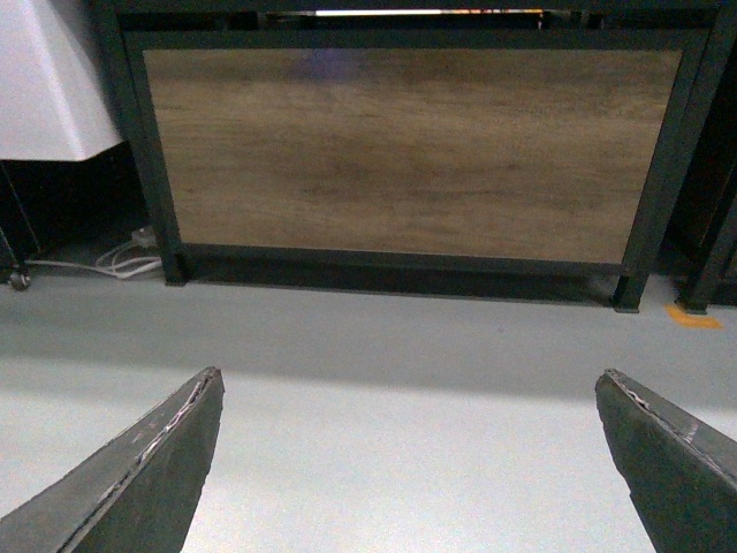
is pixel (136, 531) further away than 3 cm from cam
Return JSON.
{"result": true}
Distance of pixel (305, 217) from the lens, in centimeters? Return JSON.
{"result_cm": 96}
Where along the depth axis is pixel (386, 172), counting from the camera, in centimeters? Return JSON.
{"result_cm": 89}
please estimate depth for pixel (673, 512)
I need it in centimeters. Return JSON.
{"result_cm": 8}
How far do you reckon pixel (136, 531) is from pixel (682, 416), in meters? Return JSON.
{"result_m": 0.09}
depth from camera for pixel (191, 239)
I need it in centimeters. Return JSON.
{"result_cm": 103}
